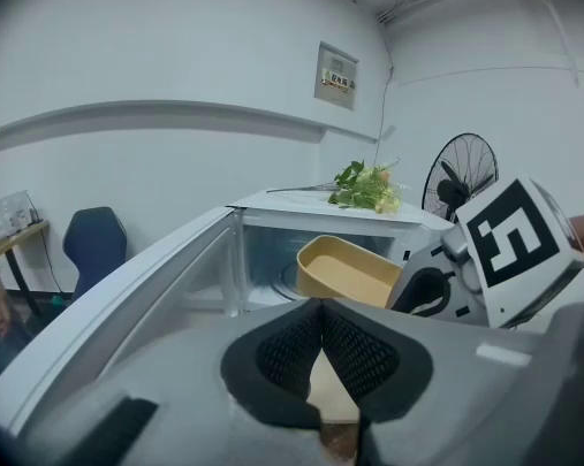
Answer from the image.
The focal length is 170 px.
real distance the point at (267,314) to the container seen at (343,268) (m) = 0.227
the point at (256,190) depth from viewpoint (m) = 1.428
camera depth of the point at (241,213) (m) = 0.301
